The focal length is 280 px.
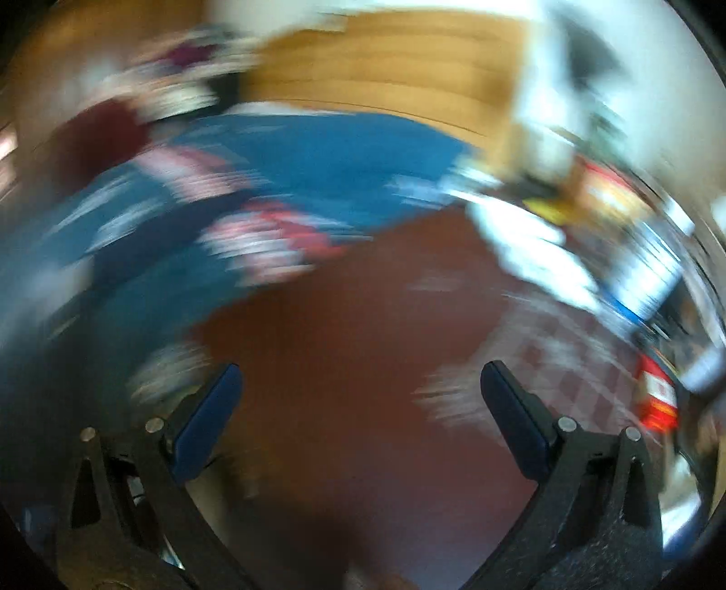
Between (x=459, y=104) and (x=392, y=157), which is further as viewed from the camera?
(x=459, y=104)

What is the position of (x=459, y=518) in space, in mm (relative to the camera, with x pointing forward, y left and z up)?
(146, -75, -171)

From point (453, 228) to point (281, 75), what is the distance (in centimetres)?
141.3

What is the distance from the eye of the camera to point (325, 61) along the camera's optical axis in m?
0.898

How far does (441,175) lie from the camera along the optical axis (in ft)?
1.659

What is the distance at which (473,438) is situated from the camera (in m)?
0.191

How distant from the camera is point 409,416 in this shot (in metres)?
0.208

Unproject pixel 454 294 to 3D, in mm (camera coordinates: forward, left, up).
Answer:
(302, -108, -5)

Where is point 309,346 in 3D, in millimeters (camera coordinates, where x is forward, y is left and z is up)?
(255, 46, -53)

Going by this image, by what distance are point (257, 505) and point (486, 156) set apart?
868 millimetres

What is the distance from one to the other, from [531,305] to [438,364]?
14.6cm

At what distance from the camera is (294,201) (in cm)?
46.6

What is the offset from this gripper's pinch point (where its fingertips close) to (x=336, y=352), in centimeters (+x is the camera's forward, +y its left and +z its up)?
(12.2, 2.2, -2.0)

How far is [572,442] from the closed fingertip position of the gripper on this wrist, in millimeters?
97

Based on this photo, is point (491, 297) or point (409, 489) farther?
point (491, 297)

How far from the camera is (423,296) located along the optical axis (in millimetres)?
301

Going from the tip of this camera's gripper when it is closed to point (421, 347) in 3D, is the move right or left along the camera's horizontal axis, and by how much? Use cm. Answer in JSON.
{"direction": "right", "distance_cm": 5.8}

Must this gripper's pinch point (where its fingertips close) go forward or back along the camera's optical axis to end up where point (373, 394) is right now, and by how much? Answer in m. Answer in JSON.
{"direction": "forward", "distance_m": 0.094}

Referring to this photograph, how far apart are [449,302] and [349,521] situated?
0.769 ft

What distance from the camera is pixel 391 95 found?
0.783 m

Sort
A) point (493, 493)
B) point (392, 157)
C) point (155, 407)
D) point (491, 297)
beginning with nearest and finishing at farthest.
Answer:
point (493, 493)
point (155, 407)
point (491, 297)
point (392, 157)

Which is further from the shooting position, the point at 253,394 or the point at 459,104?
the point at 459,104

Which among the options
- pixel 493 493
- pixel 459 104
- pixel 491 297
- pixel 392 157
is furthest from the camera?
pixel 459 104

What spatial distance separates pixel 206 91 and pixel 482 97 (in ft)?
5.007

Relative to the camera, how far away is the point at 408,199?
0.451m

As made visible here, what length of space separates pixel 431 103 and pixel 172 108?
1.501m

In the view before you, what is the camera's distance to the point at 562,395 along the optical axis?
203 mm
